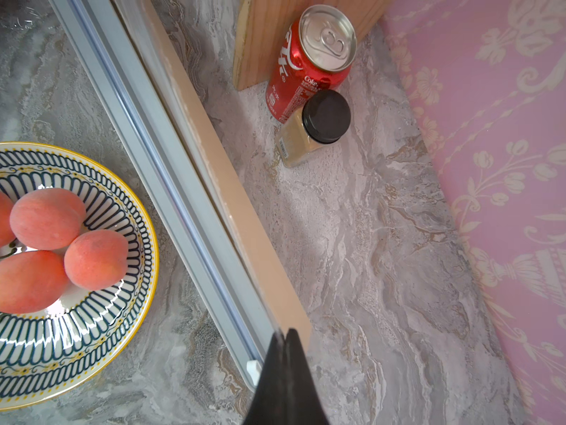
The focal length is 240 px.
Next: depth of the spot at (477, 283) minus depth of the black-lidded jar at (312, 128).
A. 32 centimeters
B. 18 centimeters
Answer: B. 18 centimeters
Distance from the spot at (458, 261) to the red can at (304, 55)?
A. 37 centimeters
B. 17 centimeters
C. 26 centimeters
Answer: A. 37 centimeters
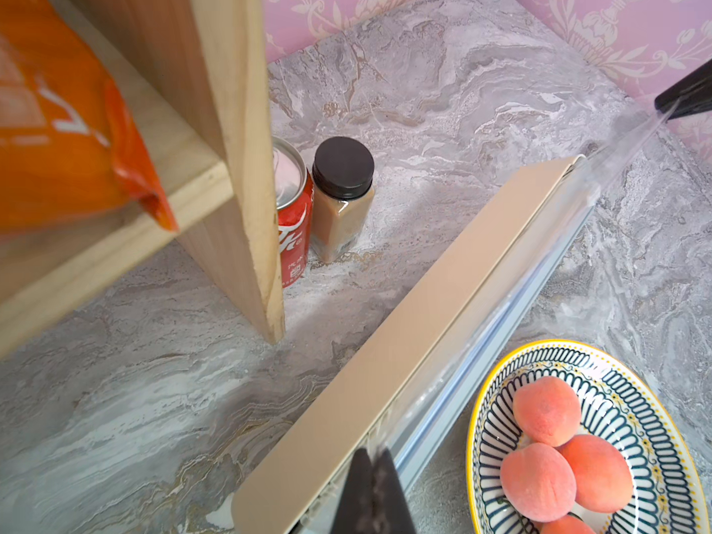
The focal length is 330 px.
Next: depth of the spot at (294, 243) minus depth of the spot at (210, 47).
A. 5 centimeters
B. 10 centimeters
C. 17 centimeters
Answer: C. 17 centimeters
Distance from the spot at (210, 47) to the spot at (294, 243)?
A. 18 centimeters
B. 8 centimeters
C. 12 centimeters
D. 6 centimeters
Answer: A. 18 centimeters
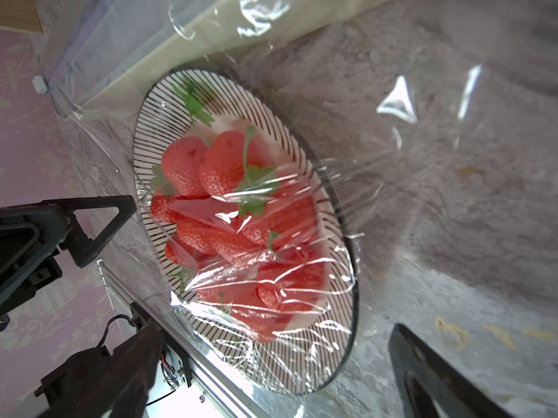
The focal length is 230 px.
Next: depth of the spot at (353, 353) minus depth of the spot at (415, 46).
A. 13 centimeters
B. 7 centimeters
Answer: B. 7 centimeters
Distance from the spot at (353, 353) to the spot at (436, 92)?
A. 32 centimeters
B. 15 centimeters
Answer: B. 15 centimeters
